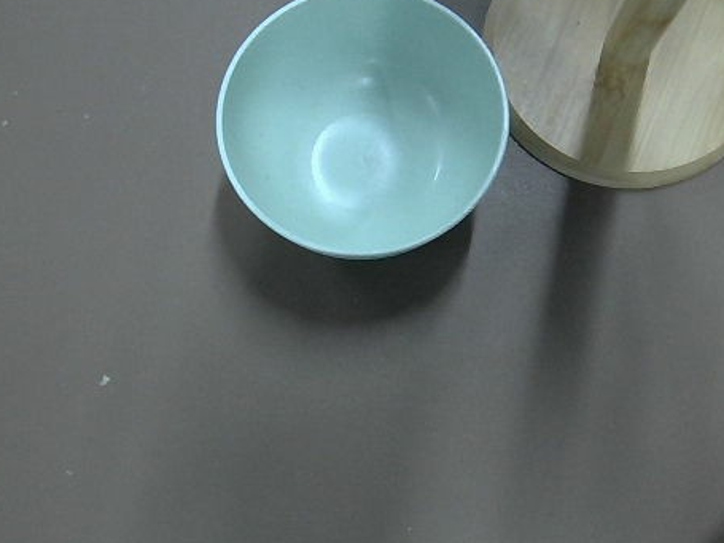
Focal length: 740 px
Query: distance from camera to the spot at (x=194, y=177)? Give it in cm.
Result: approximately 39.5 cm
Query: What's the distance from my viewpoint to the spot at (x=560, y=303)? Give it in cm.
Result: approximately 37.4 cm
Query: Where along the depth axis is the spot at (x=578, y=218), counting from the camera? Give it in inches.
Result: approximately 15.1 in
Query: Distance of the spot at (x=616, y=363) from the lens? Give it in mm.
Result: approximately 366 mm
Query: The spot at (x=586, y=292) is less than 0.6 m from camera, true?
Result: yes
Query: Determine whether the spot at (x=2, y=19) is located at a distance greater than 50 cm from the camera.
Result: no
